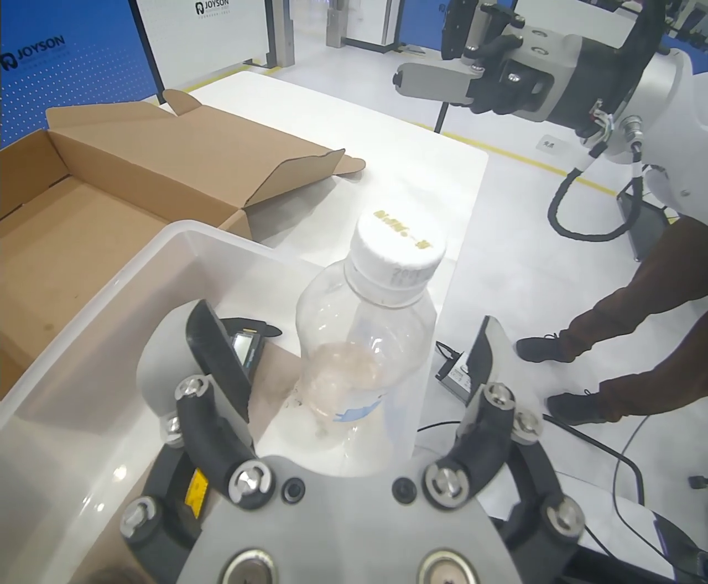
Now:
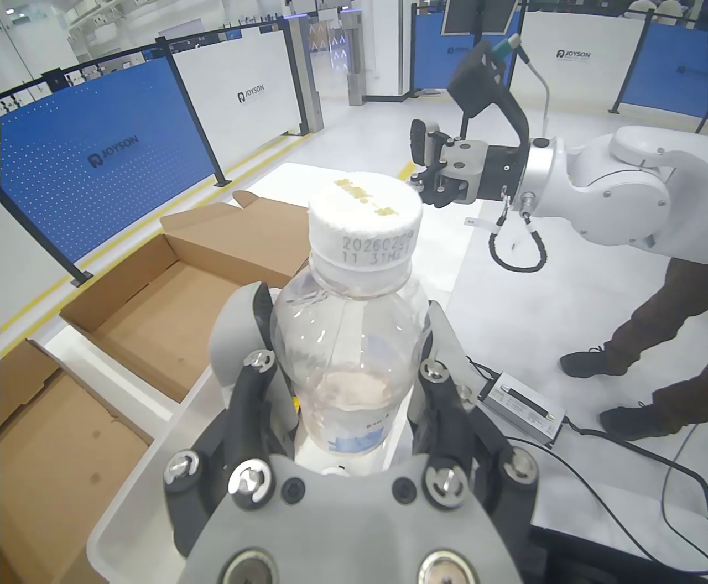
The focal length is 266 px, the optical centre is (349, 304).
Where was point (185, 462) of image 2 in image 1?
on the gripper
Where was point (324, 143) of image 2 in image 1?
[294, 79]
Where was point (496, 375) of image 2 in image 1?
[457, 354]
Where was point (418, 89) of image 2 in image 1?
[403, 43]
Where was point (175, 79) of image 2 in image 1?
out of view
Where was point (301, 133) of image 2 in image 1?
[267, 64]
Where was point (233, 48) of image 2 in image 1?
out of view
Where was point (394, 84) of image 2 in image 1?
[378, 31]
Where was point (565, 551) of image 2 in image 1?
hidden
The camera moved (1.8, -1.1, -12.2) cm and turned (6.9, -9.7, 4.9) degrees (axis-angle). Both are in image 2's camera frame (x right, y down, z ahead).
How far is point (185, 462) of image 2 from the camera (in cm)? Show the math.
Match in image 1: it moves with the camera, so can't triangulate
Depth by eye ≈ 7.0 cm
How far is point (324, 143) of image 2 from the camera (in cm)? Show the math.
Match in image 1: (294, 79)
Lens distortion: too large to triangulate
Depth by eye ≈ 297.2 cm
